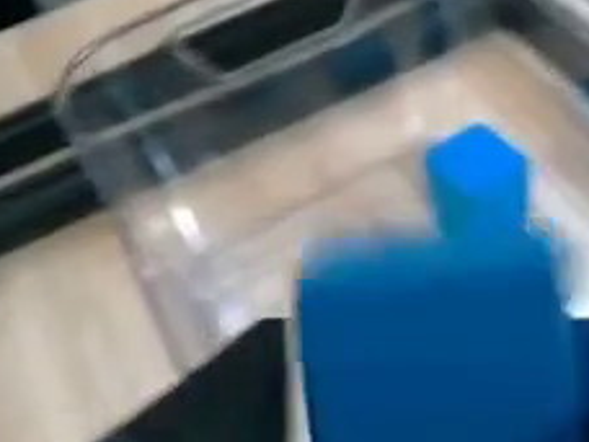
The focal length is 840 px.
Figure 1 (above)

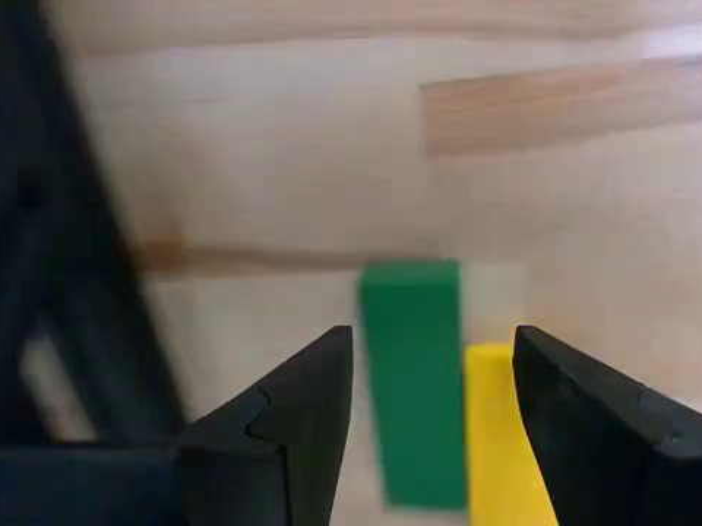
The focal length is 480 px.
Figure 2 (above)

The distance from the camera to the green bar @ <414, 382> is 14cm.
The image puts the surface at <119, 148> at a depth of 13cm.
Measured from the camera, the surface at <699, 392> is 13cm away.
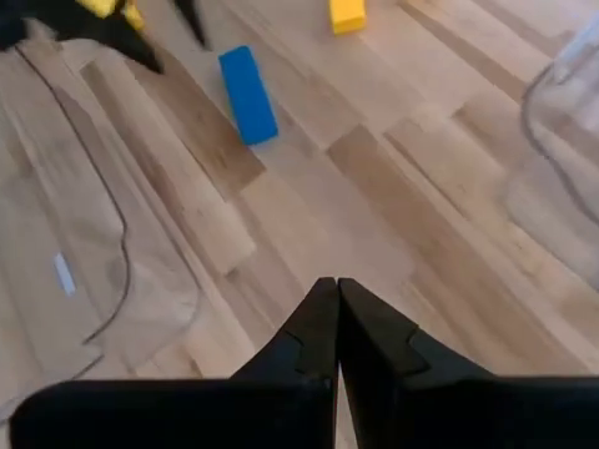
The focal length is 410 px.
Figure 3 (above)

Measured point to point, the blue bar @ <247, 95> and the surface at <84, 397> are 33cm apart.
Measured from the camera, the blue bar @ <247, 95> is 34cm away.
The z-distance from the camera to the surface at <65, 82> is 42cm.
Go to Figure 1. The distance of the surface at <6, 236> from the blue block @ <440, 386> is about 33cm.
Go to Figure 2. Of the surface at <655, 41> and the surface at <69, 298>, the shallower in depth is the surface at <655, 41>.
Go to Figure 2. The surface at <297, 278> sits 14cm from the camera.
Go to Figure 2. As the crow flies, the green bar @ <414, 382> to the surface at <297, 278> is 4cm.
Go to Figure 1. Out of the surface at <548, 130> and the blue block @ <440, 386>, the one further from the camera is the surface at <548, 130>.
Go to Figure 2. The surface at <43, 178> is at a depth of 12cm.
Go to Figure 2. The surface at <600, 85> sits 10cm from the camera.
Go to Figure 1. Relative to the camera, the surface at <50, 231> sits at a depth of 39cm.
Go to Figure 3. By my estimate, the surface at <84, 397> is 4cm from the camera.
